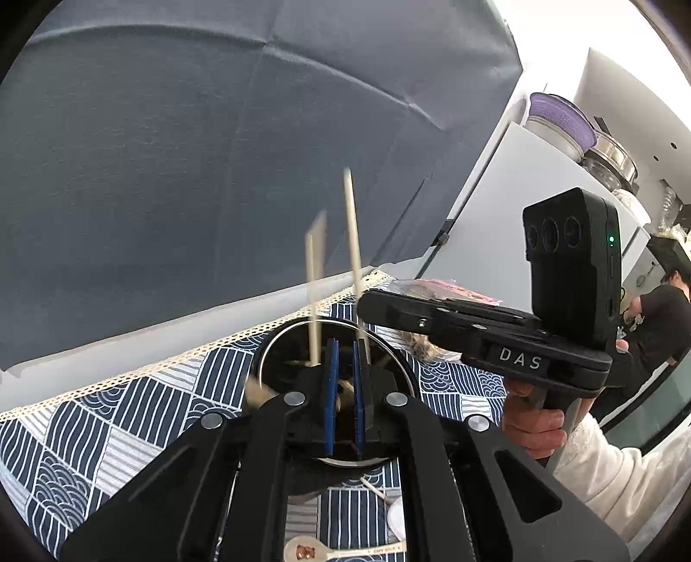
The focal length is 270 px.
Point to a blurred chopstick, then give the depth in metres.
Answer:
(314,294), 0.417 metres

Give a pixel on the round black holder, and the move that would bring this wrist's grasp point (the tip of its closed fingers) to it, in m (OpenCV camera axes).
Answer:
(277,359), offset (-0.040, 0.012, 0.021)

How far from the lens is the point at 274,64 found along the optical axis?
0.157m

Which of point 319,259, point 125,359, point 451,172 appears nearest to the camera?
point 125,359

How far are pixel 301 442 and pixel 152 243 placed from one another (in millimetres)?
227

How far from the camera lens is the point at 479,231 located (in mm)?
674

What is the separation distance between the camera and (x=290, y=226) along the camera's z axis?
315 millimetres

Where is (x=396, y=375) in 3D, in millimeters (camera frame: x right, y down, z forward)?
(35, 64, 170)

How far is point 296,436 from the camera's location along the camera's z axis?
66 mm

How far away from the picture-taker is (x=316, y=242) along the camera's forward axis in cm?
36.5

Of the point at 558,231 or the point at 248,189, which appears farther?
the point at 248,189

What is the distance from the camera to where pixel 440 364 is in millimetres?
423

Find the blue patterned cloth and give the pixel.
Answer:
[130,415]

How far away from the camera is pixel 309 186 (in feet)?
0.943

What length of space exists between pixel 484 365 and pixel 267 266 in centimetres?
29.0

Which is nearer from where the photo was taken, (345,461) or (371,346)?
(345,461)

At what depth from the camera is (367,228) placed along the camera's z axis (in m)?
0.437

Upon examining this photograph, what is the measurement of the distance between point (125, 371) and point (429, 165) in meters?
0.541

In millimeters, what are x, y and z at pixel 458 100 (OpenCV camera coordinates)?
(187, -298, 336)

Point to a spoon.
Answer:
(346,551)

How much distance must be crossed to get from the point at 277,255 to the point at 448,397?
331 millimetres
